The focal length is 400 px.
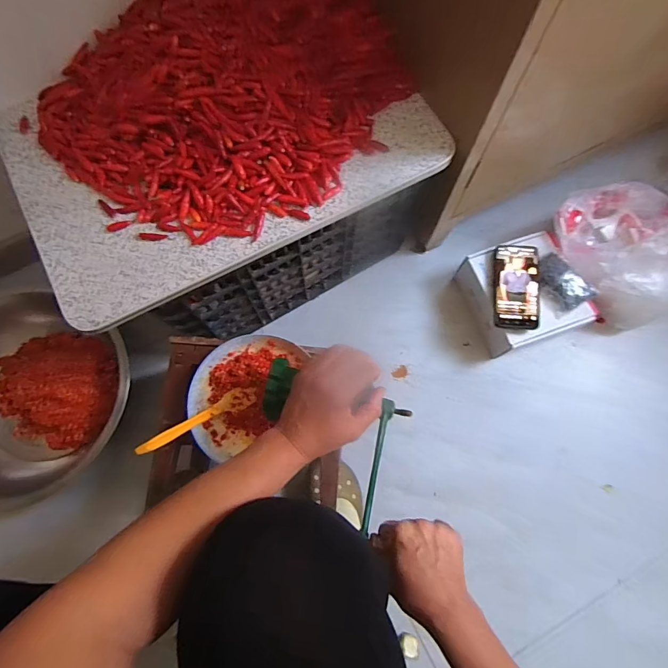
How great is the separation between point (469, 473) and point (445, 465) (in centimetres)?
5.2

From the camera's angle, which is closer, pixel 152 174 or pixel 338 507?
pixel 152 174

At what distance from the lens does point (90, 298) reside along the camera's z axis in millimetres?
532

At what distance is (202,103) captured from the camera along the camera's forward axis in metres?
0.541

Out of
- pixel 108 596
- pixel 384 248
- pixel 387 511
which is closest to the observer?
pixel 108 596

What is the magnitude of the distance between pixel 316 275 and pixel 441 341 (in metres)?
0.292

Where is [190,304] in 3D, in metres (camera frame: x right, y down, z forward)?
(-0.220, -0.044, 0.618)

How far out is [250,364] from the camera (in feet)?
1.942

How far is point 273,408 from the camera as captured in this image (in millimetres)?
502

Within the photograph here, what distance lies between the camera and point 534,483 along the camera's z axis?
79.6 cm

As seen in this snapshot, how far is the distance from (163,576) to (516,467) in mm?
703

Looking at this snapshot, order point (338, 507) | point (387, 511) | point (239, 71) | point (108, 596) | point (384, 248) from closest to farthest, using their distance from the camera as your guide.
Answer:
point (108, 596)
point (239, 71)
point (338, 507)
point (387, 511)
point (384, 248)

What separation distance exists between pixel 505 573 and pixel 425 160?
74.0 centimetres

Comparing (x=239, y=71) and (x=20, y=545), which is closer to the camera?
(x=239, y=71)

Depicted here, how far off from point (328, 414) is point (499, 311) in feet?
1.529

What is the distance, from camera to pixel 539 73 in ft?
2.808

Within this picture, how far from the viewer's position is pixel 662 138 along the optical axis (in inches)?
41.83

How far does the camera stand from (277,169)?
559 millimetres

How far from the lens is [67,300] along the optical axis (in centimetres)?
53.0

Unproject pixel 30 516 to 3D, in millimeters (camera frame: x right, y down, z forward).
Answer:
(-538, 323, 714)

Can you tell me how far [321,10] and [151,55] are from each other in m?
0.246

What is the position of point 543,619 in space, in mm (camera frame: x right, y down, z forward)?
(378, 514, 727)

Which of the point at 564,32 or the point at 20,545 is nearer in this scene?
the point at 20,545
